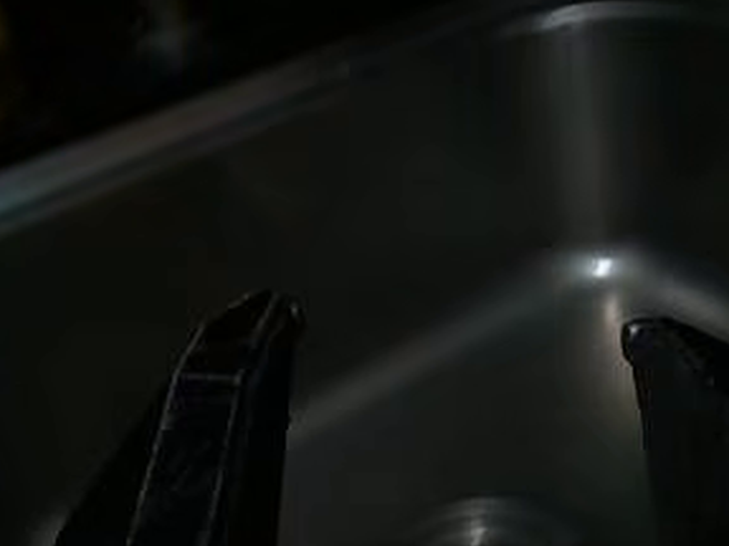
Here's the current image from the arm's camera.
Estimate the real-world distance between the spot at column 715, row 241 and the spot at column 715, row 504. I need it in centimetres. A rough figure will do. 53cm.
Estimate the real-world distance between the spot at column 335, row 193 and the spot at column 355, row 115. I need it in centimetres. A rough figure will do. 5cm.
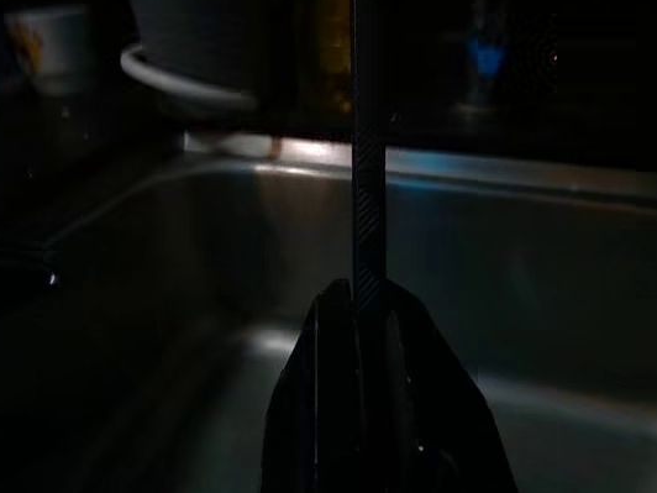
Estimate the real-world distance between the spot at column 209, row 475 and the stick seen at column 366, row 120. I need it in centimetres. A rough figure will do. 37cm.
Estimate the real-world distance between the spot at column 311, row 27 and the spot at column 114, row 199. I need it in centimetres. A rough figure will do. 22cm.
